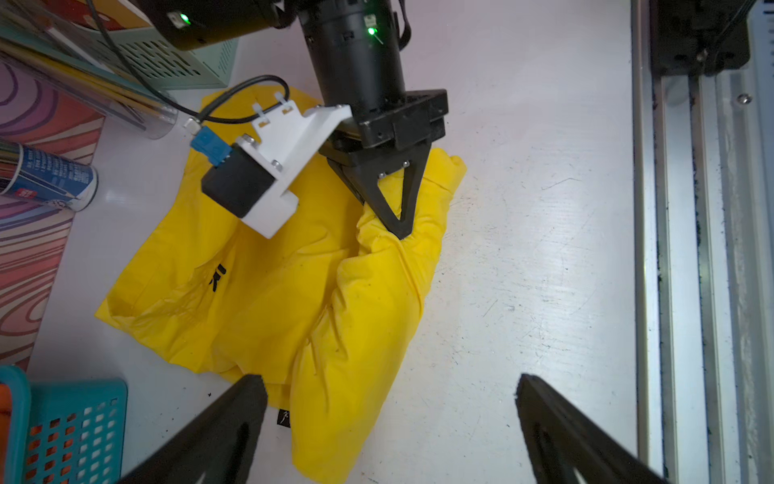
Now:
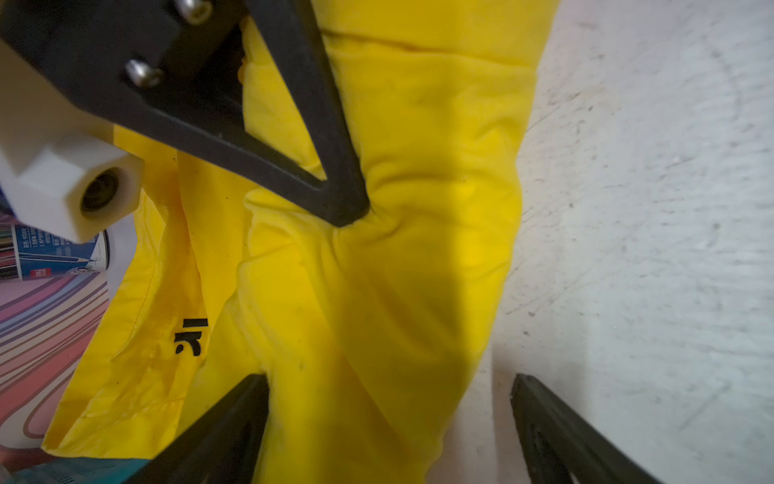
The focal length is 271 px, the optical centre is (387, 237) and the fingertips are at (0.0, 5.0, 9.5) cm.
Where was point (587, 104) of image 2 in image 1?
[471, 202]
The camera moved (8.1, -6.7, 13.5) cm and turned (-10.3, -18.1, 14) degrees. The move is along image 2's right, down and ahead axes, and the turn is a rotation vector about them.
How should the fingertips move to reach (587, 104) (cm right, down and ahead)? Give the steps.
Match in image 1: (471, 202)
Lens distortion: small
Without the rotation = (471, 202) rotated by (10.3, 18.1, -14) degrees = (565, 104)
Disparity in x = 565 − 587 = -22 px
Pixels from centre = 565 − 387 = 178 px
Depth = (focal length × move right − pixels from centre × move ahead) ÷ disparity = (271 × 8.1 − 178 × 13.5) ÷ (-22) = (2195.1 − 2403) ÷ (-22) = -207.9 ÷ (-22) = 9.5 cm
Right of the camera ≈ 7.0 cm
Down from the camera ≈ -4.4 cm
From the fingertips = (right, down, depth) − fingertips = (7.0, -4.4, 9.5) − (0.0, 5.0, 9.5) = (7.0, -9.4, 0.0) cm
Between the fingers? no
